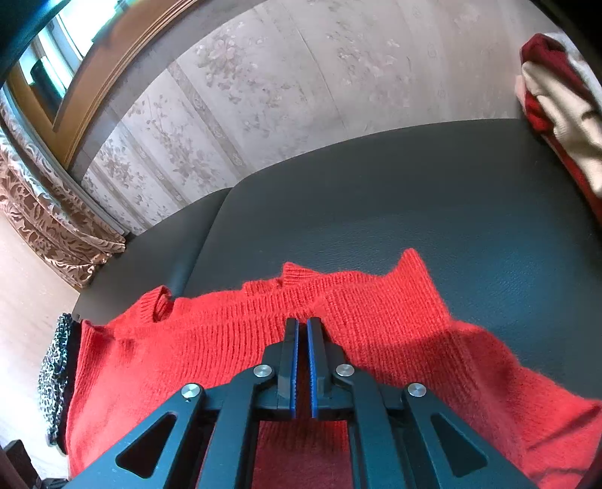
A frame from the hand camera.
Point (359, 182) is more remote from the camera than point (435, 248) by 4 inches.
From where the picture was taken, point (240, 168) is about 15 inches away.
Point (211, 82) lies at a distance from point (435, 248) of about 15 inches.
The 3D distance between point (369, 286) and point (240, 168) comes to 14 inches.
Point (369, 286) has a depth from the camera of 5 inches.
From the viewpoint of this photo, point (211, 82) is 10 inches away.
